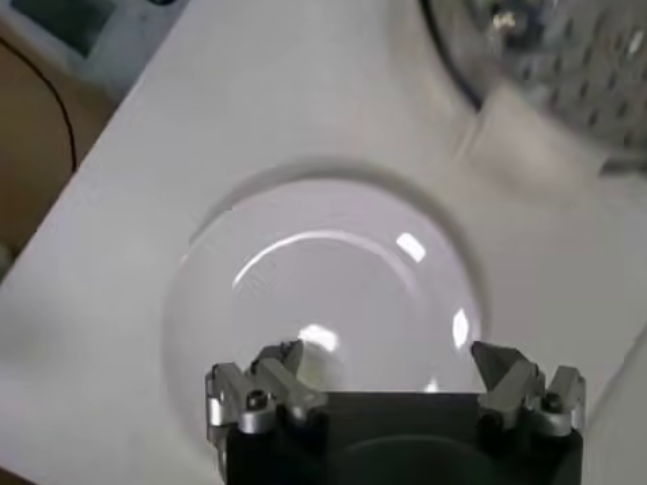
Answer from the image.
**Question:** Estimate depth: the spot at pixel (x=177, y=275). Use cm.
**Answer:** 42.6

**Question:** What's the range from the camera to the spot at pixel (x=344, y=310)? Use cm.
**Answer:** 45.0

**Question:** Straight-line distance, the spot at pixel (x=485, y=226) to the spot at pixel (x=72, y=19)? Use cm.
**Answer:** 89.4

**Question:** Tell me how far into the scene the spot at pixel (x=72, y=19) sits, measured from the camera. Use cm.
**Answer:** 90.7

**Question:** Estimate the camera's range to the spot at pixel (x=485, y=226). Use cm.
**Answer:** 45.7

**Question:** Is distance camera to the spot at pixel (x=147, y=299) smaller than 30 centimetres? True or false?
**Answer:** false

